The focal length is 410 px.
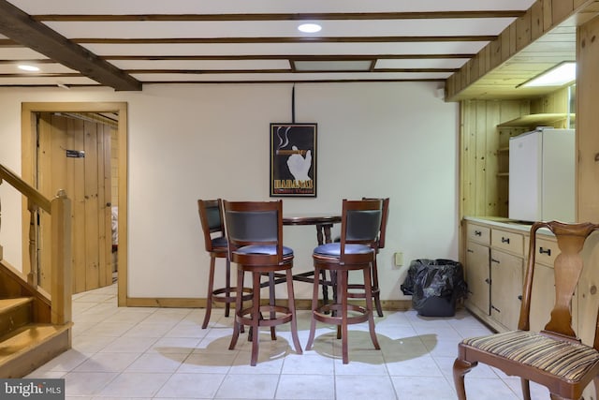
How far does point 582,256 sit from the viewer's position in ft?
6.70

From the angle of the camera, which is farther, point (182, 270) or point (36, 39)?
point (182, 270)

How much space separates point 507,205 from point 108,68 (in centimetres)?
373

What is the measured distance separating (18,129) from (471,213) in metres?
4.48

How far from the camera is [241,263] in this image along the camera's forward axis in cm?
261

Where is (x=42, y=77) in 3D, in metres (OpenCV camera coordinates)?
(-2.31, -1.10, 3.66)

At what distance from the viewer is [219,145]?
394 cm

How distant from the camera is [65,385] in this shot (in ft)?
7.52

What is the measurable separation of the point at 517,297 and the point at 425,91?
204 cm

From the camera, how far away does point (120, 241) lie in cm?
399

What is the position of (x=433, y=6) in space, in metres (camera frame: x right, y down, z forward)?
(0.77, -1.11, 2.34)

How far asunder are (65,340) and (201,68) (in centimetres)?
236

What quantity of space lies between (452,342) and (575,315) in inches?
39.9

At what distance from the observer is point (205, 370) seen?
8.23ft

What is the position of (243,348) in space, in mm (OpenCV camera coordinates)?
(-393, 1045, 2869)

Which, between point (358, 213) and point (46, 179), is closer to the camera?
point (358, 213)

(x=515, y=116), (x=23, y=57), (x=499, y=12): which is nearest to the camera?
(x=499, y=12)

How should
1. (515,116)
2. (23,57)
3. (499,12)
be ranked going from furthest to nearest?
(515,116)
(23,57)
(499,12)

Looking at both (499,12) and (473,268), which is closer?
(499,12)

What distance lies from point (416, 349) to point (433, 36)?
2162mm

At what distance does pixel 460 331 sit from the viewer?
321 centimetres

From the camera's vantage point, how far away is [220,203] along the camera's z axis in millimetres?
3439

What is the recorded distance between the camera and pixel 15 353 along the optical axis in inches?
91.9
